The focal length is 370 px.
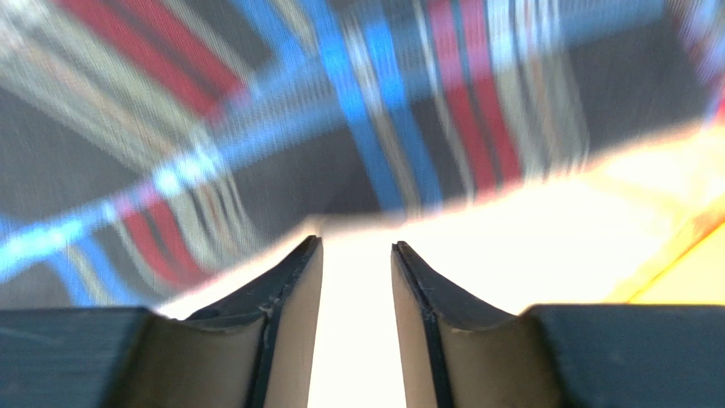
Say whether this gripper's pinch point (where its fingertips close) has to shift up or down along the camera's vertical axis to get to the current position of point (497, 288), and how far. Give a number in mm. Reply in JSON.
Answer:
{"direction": "down", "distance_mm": 28}

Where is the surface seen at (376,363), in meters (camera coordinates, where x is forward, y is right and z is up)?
(0.215, 0.011, -0.095)

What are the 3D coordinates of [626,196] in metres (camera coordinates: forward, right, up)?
(0.171, 0.127, 0.003)

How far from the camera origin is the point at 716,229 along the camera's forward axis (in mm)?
195

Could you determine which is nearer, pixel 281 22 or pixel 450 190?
pixel 281 22

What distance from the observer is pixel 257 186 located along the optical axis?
0.442 feet

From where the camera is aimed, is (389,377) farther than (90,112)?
Yes

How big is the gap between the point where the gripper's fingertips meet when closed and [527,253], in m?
0.092

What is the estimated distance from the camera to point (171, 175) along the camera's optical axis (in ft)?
0.417

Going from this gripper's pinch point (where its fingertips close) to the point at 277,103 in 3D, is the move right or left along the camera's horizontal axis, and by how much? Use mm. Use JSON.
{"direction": "left", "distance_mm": 25}

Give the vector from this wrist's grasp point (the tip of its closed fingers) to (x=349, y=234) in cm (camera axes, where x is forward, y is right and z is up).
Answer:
(0.6, -0.3, 0.4)

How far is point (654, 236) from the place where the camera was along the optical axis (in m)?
0.191

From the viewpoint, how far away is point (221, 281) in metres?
0.158

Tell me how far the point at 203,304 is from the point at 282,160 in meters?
0.081

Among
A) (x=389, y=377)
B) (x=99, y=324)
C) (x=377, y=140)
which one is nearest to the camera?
(x=99, y=324)

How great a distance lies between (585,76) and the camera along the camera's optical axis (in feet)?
0.432

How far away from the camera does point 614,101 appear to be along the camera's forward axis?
140 millimetres

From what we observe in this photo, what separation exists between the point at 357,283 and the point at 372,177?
2.30 inches

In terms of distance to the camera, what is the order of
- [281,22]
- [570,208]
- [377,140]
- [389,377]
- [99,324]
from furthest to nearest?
[389,377] → [570,208] → [377,140] → [281,22] → [99,324]

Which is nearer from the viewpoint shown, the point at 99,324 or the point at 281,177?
the point at 99,324

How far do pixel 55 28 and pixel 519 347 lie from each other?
131 millimetres

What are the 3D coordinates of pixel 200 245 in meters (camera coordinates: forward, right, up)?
(0.146, -0.063, -0.017)

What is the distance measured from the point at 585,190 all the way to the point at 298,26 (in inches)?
5.56

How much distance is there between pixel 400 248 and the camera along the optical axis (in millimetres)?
126

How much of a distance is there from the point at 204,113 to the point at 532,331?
0.371 ft

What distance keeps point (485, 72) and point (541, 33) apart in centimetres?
2.1

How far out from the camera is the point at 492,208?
0.161 m
